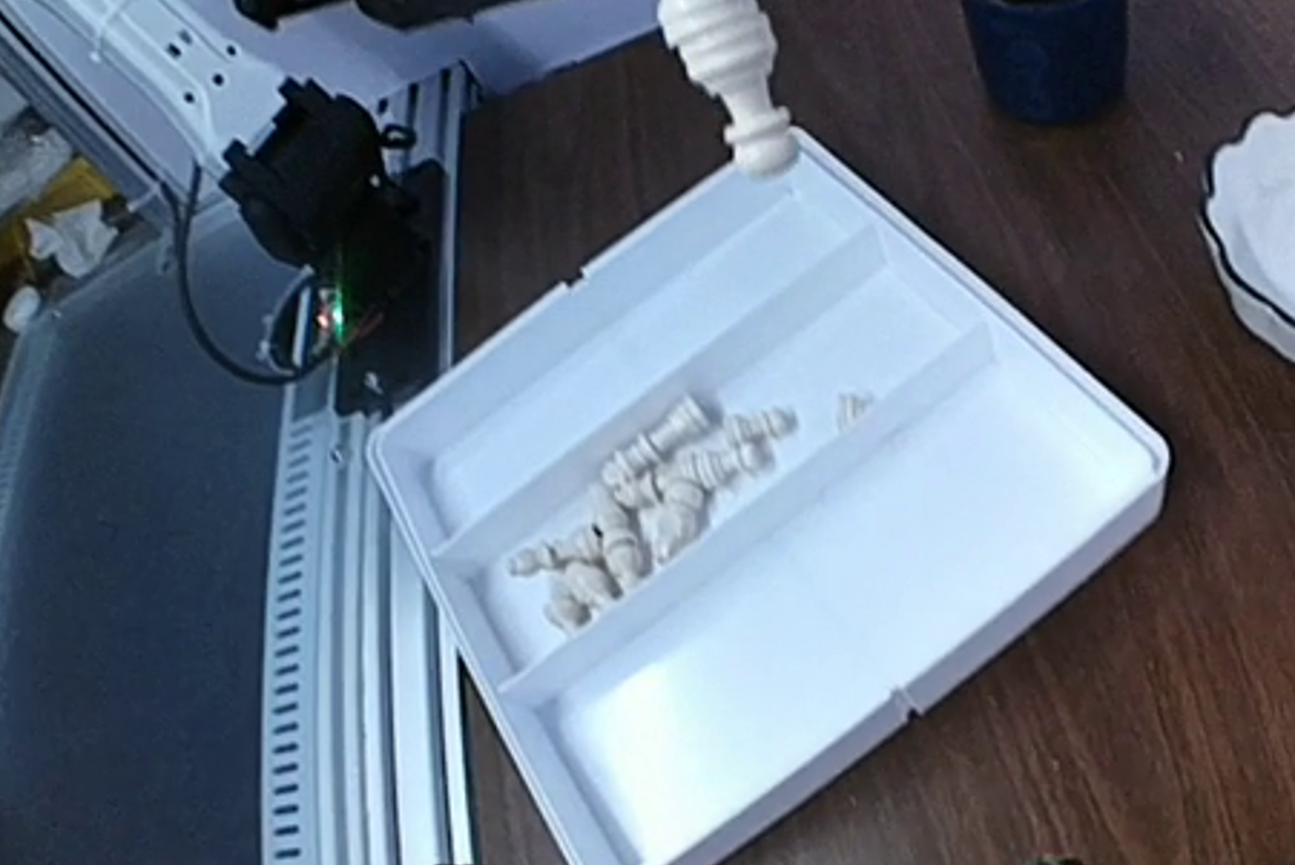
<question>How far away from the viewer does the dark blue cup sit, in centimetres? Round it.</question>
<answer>The camera is 42 cm from the dark blue cup.</answer>
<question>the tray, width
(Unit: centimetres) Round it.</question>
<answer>Approximately 27 cm.</answer>
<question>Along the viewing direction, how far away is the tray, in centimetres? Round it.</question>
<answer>39 cm from the camera.</answer>
